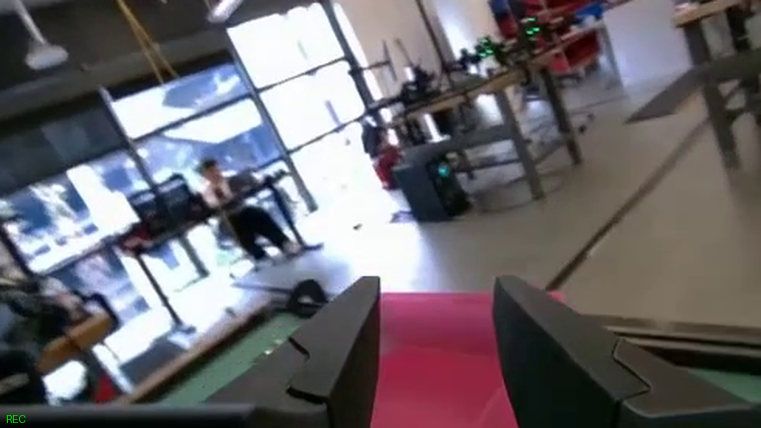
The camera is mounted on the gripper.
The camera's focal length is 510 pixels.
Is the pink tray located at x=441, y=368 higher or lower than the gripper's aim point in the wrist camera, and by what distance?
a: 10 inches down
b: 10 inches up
a

